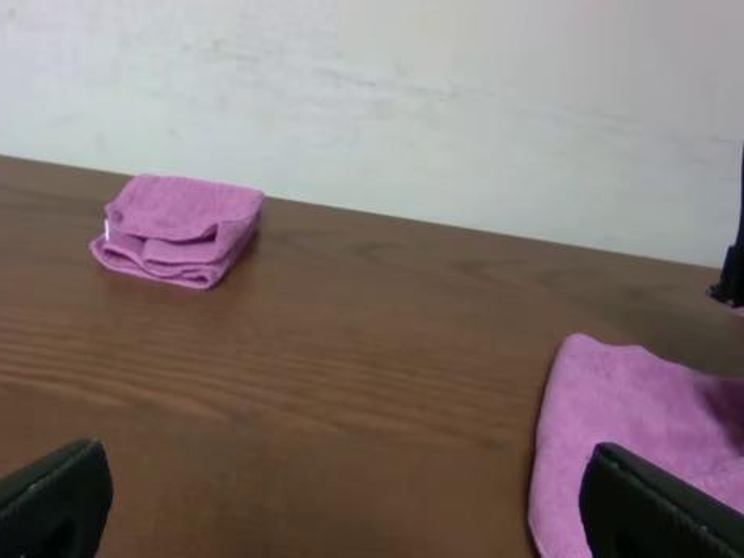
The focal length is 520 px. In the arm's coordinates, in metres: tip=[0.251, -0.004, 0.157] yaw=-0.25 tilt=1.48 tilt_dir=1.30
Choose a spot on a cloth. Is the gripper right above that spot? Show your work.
Cloth: at (181, 224)
Where the gripper would land: below the picture
Error right in the picture ≈ -0.117 m
Error up in the picture ≈ 0.340 m
Picture right, in the arm's axes = (cos(yaw), sin(yaw)) = (cos(-0.25), sin(-0.25)) = (0.969, -0.247)
Picture up, in the arm's axes = (-sin(yaw), cos(yaw)) = (0.247, 0.969)
Move = error right × picture right + error up × picture up = -0.117 × (0.969, -0.247) + 0.340 × (0.247, 0.969) = (-0.029, 0.358) m
Goal = tip + move = (0.251, -0.004) + (-0.029, 0.358) = (0.222, 0.354) m
Distance to move = √((-0.029)² + 0.358²) = 0.359 m
Lined up (within 0.02 m)? 0.359 ≥ 0.02, so no
